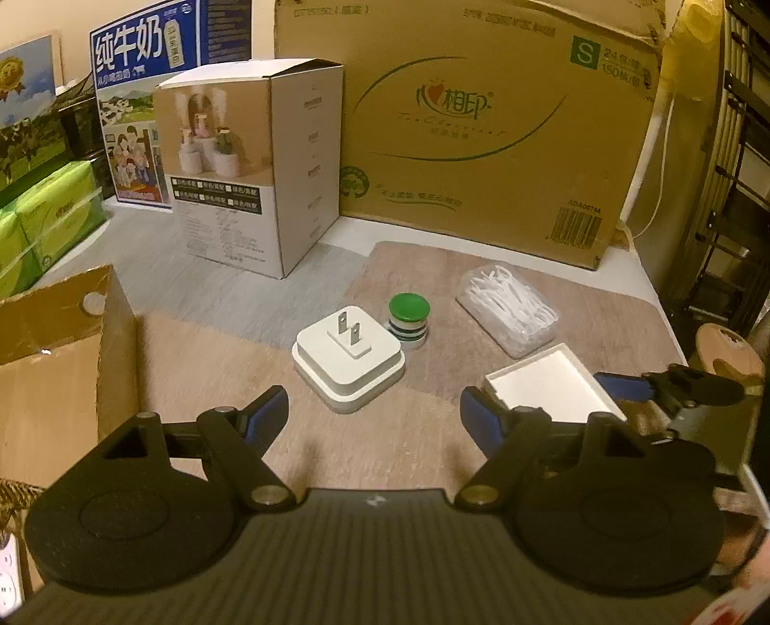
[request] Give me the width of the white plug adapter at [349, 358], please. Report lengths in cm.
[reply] 6.3 cm.
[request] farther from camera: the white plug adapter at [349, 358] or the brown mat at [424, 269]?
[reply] The brown mat.
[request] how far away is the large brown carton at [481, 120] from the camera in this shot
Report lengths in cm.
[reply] 30.1 cm.
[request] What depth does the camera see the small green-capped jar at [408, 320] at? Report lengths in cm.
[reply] 25.3 cm.
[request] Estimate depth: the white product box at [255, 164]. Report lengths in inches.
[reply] 9.7 in.
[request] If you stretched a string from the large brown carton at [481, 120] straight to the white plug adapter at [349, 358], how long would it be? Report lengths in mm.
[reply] 253 mm.
